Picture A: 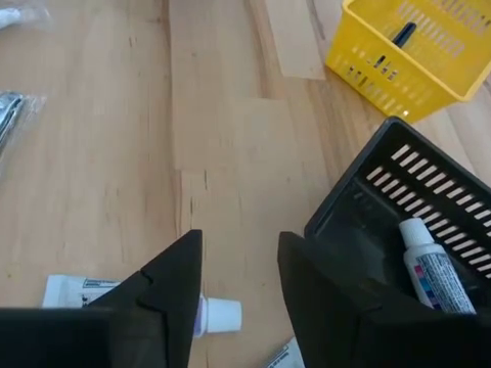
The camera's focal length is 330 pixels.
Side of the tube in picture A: right.
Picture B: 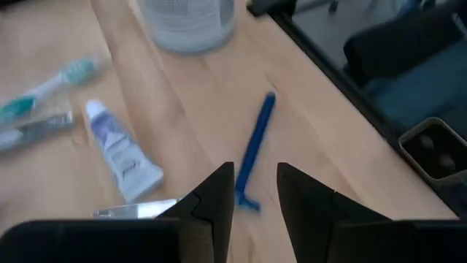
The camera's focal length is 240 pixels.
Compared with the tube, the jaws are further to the right in the image.
